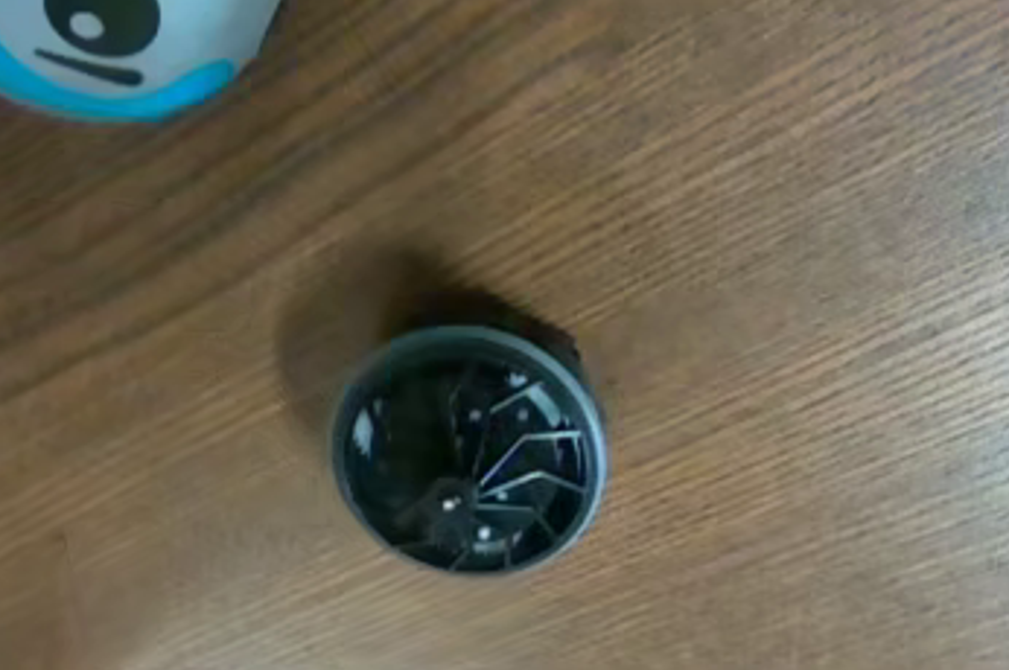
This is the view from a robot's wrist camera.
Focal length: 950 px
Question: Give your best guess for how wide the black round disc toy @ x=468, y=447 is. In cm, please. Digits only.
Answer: 5.1

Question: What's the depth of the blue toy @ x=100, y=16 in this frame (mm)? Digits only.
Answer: 122

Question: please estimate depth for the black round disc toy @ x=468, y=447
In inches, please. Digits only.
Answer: 6.8

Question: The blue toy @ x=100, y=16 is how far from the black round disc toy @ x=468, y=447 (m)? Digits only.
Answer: 0.089

